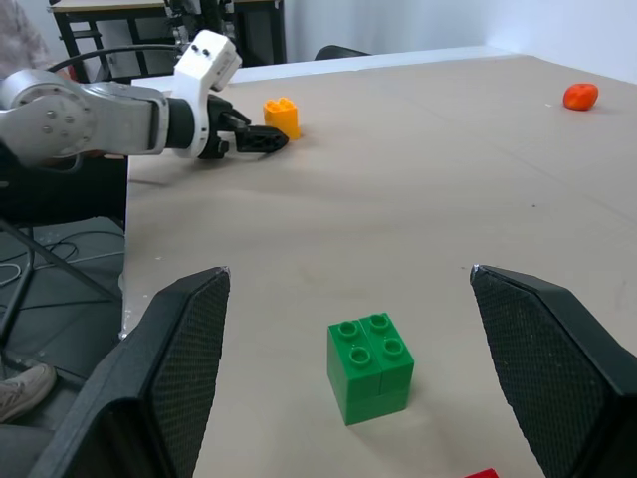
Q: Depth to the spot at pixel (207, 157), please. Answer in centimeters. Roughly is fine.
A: 42 cm, roughly.
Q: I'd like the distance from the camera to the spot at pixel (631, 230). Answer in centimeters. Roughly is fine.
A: Looks like 30 cm.
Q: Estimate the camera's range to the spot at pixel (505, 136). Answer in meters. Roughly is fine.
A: Somewhere near 0.46 m.
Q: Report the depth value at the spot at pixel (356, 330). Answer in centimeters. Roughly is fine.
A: 17 cm from the camera.
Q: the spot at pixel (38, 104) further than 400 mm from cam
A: No.
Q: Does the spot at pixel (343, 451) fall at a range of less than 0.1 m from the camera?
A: No.
